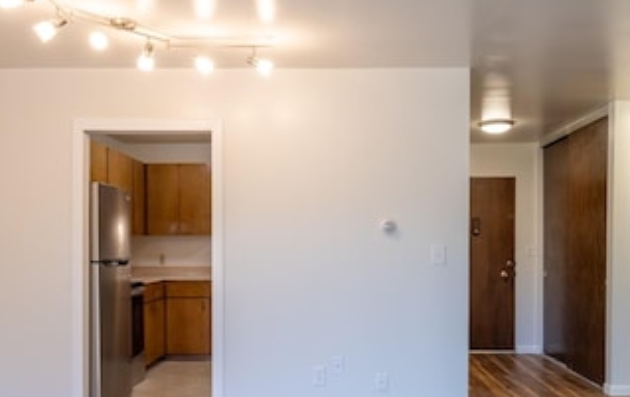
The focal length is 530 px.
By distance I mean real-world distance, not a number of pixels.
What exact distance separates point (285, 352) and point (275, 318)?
0.82ft

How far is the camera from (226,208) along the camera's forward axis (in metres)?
3.79

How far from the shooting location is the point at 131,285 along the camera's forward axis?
4.60 m

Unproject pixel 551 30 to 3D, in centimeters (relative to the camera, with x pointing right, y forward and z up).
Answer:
(134, 303, 93)

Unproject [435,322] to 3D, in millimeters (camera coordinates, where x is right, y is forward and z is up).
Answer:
(856, 3646, -889)

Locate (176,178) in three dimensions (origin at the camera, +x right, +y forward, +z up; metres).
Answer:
(-1.57, 6.23, 0.20)

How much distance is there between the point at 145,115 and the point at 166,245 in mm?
2890

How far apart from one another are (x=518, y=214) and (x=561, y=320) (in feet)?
4.64

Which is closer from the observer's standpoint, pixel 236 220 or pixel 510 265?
pixel 236 220

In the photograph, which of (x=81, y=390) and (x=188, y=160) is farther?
(x=188, y=160)

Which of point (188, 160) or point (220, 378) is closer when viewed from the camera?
point (220, 378)

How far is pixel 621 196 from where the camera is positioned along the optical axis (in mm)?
4534

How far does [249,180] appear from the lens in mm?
3803

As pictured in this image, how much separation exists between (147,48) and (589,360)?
4.65 metres

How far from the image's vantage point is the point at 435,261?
12.1 feet

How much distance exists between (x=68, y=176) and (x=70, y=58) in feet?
2.64

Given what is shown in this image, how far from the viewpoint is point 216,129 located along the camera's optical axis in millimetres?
3829

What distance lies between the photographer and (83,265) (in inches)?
150

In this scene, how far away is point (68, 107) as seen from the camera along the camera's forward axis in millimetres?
3935

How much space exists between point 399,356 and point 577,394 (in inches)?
79.5

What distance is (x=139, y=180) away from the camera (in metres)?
6.05
